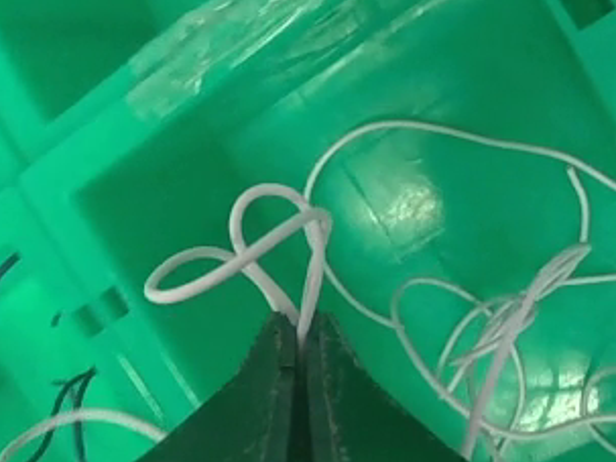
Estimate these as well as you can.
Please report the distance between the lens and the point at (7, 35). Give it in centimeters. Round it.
18 cm

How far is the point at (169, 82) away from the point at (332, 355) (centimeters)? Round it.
7 cm

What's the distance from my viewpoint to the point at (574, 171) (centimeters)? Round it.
20 cm

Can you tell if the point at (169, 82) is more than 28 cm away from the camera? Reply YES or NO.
NO

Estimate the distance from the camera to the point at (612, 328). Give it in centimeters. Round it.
21 cm

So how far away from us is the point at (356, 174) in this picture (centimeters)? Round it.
23 cm

